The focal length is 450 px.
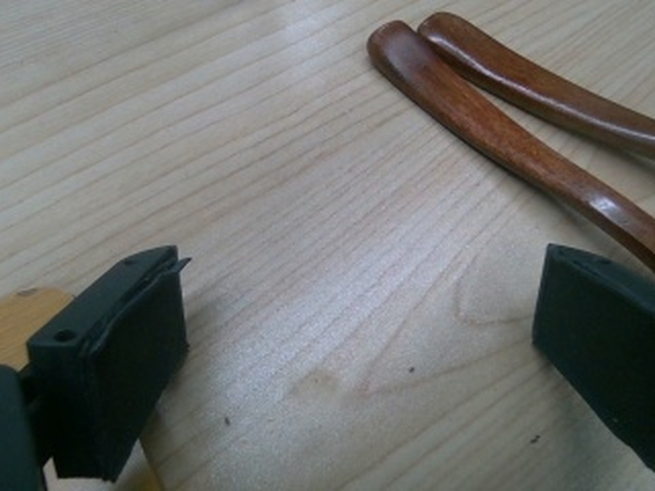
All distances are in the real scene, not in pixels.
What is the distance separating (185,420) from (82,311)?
1.69 inches

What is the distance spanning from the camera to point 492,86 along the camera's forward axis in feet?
0.44

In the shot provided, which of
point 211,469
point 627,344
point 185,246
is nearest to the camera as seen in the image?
point 627,344

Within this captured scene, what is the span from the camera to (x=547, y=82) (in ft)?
0.43

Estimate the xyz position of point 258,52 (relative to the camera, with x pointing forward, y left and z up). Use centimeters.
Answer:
(14.6, 2.3, 6.4)

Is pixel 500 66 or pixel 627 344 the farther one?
pixel 500 66

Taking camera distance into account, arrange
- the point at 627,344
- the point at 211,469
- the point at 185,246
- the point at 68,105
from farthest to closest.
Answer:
the point at 68,105, the point at 185,246, the point at 211,469, the point at 627,344

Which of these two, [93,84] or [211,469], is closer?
[211,469]

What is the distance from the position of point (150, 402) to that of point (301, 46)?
0.12m

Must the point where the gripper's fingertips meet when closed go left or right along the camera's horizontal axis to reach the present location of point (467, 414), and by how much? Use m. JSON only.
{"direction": "right", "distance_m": 0.024}

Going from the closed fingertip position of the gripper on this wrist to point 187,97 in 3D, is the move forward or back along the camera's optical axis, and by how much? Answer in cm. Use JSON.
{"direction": "forward", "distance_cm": 2.2}

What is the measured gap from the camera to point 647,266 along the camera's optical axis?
10.3cm

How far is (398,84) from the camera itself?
0.14 meters

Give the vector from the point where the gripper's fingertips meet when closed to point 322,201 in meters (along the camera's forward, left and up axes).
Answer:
(0.006, 0.007, 0.019)

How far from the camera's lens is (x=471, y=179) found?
12.4 centimetres

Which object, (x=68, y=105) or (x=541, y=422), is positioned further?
(x=68, y=105)

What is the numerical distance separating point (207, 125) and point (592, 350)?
0.363 ft

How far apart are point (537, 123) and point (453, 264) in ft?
0.18

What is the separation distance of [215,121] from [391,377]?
0.288 ft

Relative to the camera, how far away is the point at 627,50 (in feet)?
0.49

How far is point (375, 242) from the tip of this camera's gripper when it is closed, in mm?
10

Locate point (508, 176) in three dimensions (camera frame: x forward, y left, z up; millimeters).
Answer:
(125, -50, 19)

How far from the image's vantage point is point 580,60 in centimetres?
14.8

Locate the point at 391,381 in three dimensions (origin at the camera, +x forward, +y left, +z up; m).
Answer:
(0.098, -0.014, -0.030)

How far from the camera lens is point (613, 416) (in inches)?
2.79

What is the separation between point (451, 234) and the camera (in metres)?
0.12

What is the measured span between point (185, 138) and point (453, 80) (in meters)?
0.08
